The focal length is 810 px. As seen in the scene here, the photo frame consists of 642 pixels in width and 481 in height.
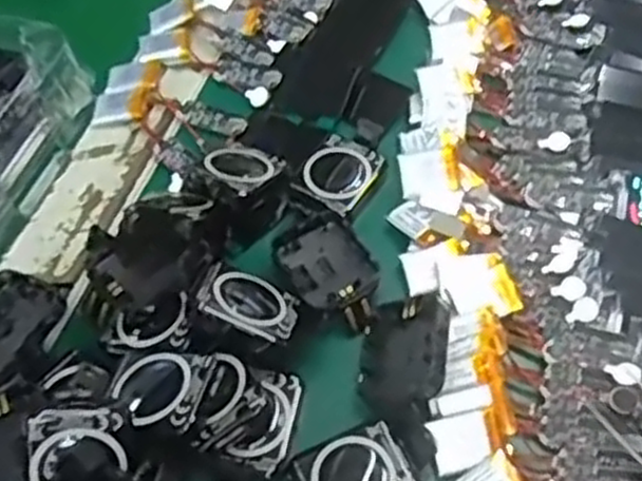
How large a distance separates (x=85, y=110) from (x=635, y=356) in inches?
10.32

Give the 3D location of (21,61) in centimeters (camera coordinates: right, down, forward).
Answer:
(-13.2, -7.9, 36.6)

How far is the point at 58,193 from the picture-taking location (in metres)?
0.357

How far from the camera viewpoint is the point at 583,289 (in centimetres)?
29.9

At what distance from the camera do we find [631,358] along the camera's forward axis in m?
0.288

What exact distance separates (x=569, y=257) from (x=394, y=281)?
69 millimetres

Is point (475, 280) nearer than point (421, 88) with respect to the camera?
Yes

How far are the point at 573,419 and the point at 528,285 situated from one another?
5.5cm

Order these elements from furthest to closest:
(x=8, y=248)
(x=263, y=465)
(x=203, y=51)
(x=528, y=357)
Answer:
1. (x=203, y=51)
2. (x=8, y=248)
3. (x=528, y=357)
4. (x=263, y=465)

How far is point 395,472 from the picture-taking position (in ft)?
0.885

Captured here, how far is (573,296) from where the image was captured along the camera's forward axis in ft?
0.983

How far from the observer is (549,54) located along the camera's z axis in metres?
0.375

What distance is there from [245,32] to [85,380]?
195 mm

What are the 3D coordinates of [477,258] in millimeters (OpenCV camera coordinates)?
(60, 7, 309)

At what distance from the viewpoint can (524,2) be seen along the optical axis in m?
0.403

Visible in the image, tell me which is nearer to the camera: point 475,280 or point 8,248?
point 475,280

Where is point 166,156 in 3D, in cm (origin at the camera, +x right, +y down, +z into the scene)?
(-6.8, -3.7, 36.2)

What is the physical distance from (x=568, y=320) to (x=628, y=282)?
1.12 inches

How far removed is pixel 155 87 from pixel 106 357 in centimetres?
14.0

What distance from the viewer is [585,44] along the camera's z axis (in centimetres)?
37.6

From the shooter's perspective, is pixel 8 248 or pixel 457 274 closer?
pixel 457 274

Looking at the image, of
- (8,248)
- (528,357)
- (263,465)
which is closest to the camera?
(263,465)

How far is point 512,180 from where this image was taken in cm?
33.5
